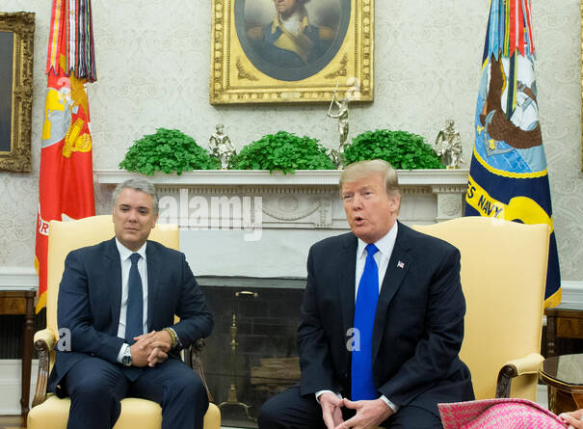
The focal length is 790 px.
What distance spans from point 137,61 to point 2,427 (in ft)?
9.07

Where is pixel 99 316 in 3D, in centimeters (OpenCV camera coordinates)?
(-87, 46, 348)

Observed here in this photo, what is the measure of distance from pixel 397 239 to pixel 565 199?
240 centimetres

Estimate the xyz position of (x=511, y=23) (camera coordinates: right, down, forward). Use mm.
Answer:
(1254, -1095, 4795)

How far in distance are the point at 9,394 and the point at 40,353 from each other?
7.59ft

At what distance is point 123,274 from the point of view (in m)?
3.55

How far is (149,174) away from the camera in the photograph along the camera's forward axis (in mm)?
5262

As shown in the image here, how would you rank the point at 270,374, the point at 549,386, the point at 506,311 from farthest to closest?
the point at 270,374, the point at 506,311, the point at 549,386

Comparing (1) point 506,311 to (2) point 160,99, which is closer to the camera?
(1) point 506,311

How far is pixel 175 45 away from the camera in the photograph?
19.0 feet

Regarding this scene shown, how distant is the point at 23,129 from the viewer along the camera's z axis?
5558 millimetres

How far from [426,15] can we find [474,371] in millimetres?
2895

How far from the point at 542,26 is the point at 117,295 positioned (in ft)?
11.1

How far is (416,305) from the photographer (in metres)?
3.13

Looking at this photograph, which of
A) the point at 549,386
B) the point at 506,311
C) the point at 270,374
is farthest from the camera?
the point at 270,374

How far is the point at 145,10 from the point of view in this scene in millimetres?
5810

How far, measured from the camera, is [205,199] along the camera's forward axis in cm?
540

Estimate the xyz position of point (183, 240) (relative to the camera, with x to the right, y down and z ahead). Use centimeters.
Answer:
(-74, 18, 536)

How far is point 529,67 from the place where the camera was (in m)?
4.77

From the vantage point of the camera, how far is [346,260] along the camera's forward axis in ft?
10.7

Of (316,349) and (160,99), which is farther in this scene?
(160,99)

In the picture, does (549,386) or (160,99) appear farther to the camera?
(160,99)

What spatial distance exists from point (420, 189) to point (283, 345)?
1351 millimetres
